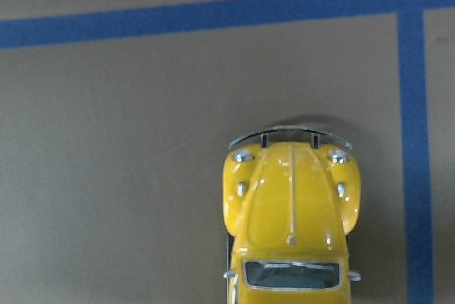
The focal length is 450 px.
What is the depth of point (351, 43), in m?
0.169
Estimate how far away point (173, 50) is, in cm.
17.0
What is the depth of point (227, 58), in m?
0.170
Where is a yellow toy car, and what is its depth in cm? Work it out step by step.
Location: (292, 182)
Edges: (227, 271), (348, 271)
Size in the image = 348 − 227 = 121 px
True size ≈ 3.9 cm
Depth = focal length × true size / size in the image = 450 × 3.9 / 121 = 14.5 cm
